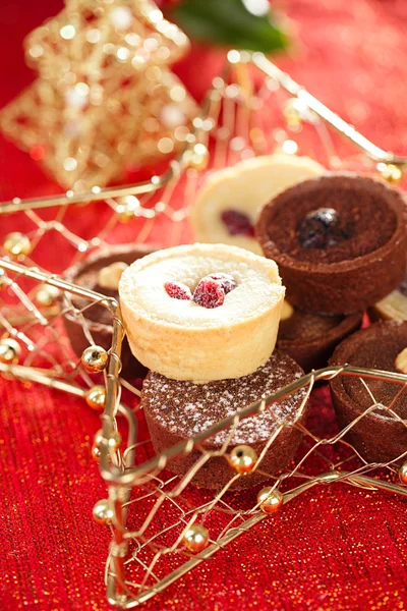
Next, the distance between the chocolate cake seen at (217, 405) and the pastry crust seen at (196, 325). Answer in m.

Just about 0.026 m.

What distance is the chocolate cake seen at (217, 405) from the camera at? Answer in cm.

Estimated at 37.5 cm.

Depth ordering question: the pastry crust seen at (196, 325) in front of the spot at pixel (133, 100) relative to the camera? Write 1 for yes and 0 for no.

1

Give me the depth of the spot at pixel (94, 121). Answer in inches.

Close to 20.5 in.

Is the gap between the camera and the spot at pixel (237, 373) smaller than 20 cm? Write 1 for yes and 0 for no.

0

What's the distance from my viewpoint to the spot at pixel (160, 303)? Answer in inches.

It's 15.0 in away.

